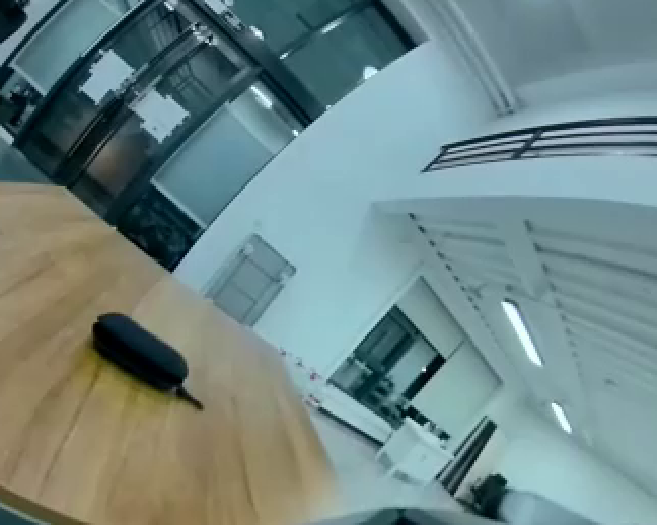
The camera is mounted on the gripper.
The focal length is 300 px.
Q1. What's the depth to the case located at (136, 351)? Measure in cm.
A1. Maybe 40.0cm.

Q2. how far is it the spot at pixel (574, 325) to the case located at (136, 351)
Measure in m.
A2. Around 2.941m.

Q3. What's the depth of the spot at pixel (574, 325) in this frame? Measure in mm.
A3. Looks like 2088mm.

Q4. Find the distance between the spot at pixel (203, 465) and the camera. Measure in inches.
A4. It's about 13.1in away.

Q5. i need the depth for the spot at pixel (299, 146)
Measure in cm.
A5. Close to 328.6cm.

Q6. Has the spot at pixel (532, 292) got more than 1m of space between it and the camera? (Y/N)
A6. Y

